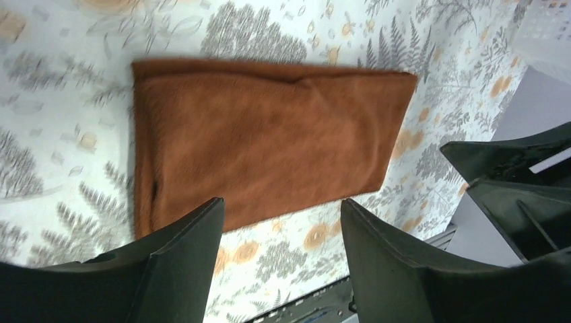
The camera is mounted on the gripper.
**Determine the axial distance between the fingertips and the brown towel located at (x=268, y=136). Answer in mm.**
92 millimeters from the fingertips.

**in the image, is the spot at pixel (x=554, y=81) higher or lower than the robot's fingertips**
In the image, the spot at pixel (x=554, y=81) appears higher than the robot's fingertips.

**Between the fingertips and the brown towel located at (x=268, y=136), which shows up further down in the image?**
In the image, the fingertips appear further down.

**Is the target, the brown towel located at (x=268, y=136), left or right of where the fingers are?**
The answer is left.

